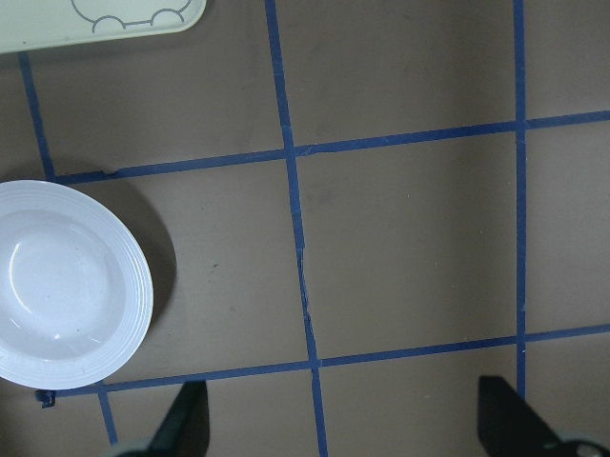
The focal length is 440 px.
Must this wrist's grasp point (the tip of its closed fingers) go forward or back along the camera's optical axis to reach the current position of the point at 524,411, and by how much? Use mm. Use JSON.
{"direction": "back", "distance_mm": 40}

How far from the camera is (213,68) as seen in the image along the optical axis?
0.43 m

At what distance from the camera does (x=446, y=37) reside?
431mm

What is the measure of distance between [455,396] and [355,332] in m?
0.14

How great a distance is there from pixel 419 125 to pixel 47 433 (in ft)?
1.81

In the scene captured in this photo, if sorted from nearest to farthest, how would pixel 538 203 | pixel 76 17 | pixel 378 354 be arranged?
pixel 76 17 → pixel 538 203 → pixel 378 354

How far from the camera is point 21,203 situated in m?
0.42

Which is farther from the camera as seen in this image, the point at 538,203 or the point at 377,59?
the point at 538,203

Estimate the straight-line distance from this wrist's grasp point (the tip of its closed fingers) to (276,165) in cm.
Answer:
32.1

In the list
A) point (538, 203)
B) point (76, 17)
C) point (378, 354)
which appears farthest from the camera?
point (378, 354)

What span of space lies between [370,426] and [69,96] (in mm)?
487

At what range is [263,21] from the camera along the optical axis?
0.42 metres

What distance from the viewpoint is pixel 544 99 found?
0.45m

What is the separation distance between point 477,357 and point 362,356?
5.22 inches

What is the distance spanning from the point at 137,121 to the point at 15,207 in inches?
5.62

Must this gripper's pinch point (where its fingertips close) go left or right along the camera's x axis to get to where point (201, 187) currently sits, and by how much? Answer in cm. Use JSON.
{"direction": "left", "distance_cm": 12.4}

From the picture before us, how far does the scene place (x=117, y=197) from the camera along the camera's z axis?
0.46 m

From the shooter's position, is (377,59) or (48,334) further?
(48,334)

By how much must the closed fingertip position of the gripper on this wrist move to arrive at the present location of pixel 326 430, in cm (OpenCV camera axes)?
(0.8, 18.5, 36.4)

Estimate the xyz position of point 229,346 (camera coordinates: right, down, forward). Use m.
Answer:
(-0.092, 0.136, 0.496)

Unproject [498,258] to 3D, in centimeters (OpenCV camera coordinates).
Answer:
(20.6, 3.6, 48.2)

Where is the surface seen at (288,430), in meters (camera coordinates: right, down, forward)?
(-0.027, 0.244, 0.523)

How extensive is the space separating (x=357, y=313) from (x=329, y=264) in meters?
0.07

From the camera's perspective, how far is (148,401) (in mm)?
508

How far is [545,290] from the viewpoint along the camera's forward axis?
49.2 centimetres

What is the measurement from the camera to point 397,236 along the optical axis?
47.4 centimetres
